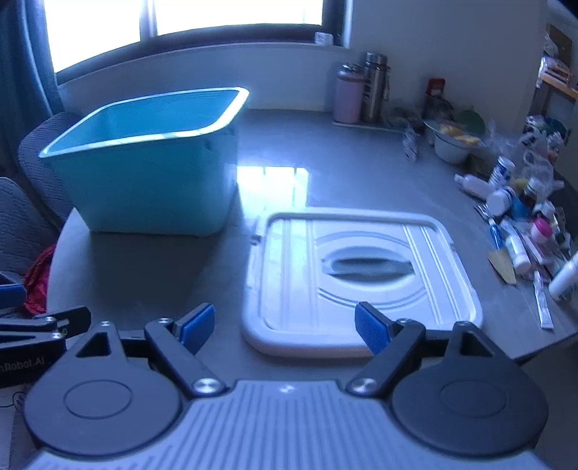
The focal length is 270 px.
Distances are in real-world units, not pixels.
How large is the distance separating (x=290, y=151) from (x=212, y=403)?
603mm

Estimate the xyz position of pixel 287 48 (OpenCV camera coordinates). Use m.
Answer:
(-0.006, -0.613, 0.682)

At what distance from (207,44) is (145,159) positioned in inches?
31.36

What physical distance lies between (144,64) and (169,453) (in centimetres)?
104.3

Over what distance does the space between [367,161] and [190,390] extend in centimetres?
61.5

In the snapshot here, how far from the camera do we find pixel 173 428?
0.038m

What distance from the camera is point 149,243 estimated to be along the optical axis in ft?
1.229

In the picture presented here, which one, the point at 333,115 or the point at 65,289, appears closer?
the point at 65,289

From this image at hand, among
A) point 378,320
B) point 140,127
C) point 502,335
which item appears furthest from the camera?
point 140,127

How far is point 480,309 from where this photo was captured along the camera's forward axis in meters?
0.292

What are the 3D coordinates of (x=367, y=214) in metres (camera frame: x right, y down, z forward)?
(0.124, -0.046, 0.412)

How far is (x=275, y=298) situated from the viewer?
0.310 m

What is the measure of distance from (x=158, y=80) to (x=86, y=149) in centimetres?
69.7

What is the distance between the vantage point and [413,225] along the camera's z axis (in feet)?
1.352

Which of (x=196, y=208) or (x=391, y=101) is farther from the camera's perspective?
(x=391, y=101)

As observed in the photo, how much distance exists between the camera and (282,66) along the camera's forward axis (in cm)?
72.7

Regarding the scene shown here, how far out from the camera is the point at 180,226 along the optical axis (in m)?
0.367

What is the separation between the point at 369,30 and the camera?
24.28 inches

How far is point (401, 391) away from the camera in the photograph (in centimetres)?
4.9

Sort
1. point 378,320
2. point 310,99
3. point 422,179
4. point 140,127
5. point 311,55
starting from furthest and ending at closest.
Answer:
point 310,99, point 311,55, point 422,179, point 140,127, point 378,320

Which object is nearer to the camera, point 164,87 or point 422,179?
point 422,179

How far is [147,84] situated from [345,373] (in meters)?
1.018

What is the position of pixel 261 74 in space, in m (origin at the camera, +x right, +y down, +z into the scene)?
(-0.092, -0.550, 0.746)
